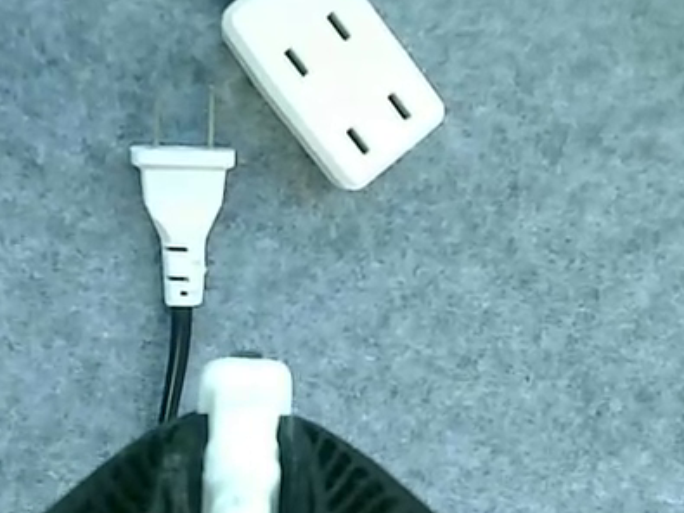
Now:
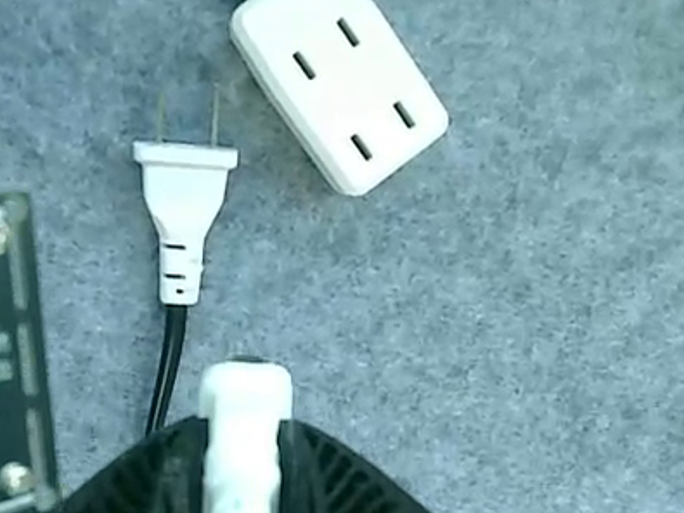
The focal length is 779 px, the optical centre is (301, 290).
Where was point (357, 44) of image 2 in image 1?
[348, 37]
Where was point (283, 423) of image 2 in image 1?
[282, 419]
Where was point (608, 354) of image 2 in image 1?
[619, 337]
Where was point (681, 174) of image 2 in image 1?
out of view
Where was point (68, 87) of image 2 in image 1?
[64, 96]
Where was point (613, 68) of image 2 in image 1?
[611, 50]
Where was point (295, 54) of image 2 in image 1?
[287, 51]
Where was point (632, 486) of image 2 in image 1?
[649, 469]
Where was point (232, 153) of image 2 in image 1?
[229, 153]
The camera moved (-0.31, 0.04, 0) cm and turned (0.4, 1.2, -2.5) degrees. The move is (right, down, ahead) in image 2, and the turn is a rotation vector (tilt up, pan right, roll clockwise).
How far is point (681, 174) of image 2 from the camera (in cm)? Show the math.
In image 1: out of view, so can't triangulate
Depth by eye ≈ 21.5 cm
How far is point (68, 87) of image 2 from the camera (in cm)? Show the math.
In image 1: (64, 96)
Lens distortion: small
Corrected for the turn = (64, 96) rotated by (-0.4, -1.2, 2.5) degrees = (55, 90)
Shift in x = 55 - 68 = -13 px
Pixels from centre = 55 - 301 = -246 px
Depth = (focal length × move right - pixels from centre × move ahead) / shift = (779 × (-0.31) - (-246) × 0) / (-13) = (-241.49 - 0) / (-13) = -241.49 / (-13) = 18.6 cm
